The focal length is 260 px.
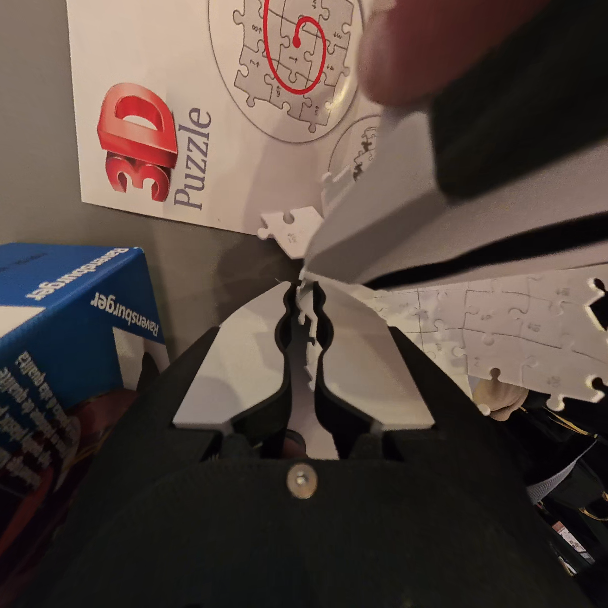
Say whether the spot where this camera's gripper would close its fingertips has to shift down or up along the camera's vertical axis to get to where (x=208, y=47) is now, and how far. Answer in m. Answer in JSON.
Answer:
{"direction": "up", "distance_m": 0.082}

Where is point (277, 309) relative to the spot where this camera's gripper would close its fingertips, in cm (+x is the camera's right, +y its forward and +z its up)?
(-1.1, -4.0, -1.2)

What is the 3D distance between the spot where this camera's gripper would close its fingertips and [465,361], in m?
0.10

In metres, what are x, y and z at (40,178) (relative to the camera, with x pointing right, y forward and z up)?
(-0.094, 0.091, 0.045)

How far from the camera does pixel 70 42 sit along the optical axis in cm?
8.0

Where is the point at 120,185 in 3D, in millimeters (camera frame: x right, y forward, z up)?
(-72, 100, 46)

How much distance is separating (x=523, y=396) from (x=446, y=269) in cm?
43.0

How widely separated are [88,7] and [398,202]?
117 millimetres

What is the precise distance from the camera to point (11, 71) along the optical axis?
78 mm

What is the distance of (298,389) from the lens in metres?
0.20

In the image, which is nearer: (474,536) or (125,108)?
(474,536)

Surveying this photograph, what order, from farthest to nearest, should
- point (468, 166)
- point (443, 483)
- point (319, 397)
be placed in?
point (319, 397), point (443, 483), point (468, 166)

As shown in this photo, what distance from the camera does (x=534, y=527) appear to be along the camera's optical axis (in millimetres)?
46

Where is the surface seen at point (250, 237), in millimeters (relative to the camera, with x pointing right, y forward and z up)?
(-27, 129, 33)

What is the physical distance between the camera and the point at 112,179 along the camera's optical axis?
9.8 cm

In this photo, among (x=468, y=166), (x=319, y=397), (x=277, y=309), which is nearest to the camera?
(x=468, y=166)

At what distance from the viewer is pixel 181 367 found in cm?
7.8

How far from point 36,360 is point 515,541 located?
0.10 meters

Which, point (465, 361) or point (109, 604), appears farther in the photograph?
point (465, 361)

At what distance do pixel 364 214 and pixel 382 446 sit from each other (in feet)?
0.17

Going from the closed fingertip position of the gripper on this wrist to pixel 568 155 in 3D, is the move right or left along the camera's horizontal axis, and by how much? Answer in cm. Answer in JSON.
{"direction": "right", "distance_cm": 2.5}

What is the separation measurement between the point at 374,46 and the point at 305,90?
3.11 inches

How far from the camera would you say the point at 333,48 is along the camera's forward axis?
0.10m

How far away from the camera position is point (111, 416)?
0.268 ft

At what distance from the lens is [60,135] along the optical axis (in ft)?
0.29

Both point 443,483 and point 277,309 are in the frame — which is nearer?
point 443,483

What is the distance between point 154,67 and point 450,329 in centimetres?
17.8
